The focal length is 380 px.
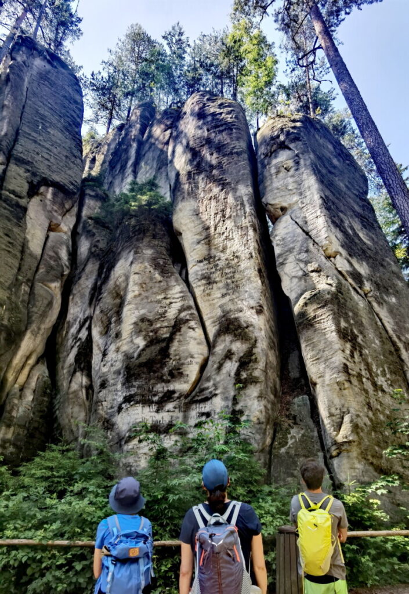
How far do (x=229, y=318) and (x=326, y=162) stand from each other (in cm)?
758

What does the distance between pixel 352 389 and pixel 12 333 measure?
8624mm

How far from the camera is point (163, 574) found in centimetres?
511

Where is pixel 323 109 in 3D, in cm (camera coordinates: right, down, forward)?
(794, -1253, 2530)

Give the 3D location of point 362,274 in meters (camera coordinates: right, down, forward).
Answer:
(4.20, -0.61, 10.08)

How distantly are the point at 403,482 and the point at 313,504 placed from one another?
4.72 meters

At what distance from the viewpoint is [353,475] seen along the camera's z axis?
6.88m

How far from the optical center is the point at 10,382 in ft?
33.6

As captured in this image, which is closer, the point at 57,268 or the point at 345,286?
the point at 345,286

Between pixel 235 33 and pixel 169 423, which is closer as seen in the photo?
pixel 169 423

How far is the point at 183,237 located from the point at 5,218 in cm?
551

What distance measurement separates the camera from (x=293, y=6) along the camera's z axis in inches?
654

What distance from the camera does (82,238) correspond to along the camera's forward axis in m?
14.5

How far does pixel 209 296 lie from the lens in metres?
10.4

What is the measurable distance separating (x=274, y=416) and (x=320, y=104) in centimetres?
2319

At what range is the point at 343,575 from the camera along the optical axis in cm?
327

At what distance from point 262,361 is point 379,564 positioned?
4.30 m

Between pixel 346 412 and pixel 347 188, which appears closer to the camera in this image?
pixel 346 412

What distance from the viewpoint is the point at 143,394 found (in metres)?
8.90

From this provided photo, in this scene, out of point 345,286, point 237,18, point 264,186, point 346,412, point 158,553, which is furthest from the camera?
point 237,18

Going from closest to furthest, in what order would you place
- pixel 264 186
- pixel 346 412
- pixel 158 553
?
pixel 158 553, pixel 346 412, pixel 264 186

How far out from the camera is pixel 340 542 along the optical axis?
3.45 m

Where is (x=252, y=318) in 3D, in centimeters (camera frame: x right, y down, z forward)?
(120, 54, 945)
